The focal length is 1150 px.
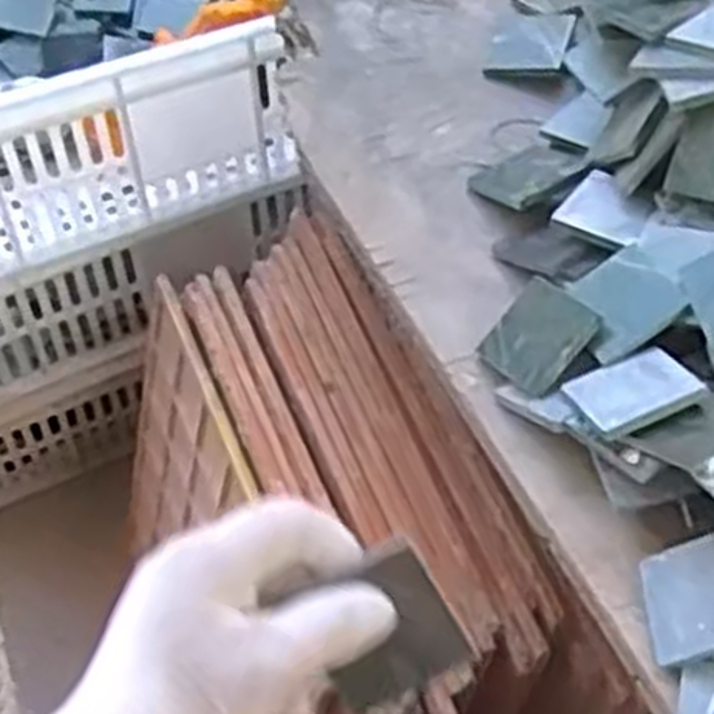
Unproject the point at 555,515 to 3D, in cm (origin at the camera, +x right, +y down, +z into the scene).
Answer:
(9.1, 7.2, 52.1)

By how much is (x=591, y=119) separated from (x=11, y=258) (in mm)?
456

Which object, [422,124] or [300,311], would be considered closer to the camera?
[422,124]

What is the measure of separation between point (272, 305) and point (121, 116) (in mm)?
172

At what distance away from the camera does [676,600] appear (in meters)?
0.476

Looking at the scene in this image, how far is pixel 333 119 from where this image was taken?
681 millimetres

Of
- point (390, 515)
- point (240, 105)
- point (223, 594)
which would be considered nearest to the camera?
point (223, 594)

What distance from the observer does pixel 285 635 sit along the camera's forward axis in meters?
0.371

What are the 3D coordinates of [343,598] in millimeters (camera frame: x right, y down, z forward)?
(-4, 82, 387)

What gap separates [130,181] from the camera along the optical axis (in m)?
0.881

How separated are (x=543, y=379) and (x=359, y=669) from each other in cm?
19.4

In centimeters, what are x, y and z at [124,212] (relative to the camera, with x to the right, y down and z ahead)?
(-17.9, -11.1, 90.0)

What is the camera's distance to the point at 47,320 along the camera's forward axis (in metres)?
0.962

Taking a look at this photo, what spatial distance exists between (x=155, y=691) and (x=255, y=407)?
40.1cm

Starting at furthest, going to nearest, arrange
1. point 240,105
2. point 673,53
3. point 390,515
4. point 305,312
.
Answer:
point 240,105 > point 305,312 > point 390,515 > point 673,53

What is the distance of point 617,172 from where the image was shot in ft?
2.000

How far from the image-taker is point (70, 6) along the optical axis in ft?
3.283

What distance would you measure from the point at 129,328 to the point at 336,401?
13.42 inches

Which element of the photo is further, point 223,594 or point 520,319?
point 520,319

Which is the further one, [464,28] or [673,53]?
[464,28]

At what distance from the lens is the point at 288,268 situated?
2.642 feet

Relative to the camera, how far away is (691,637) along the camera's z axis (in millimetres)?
464

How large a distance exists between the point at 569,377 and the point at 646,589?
0.349 ft
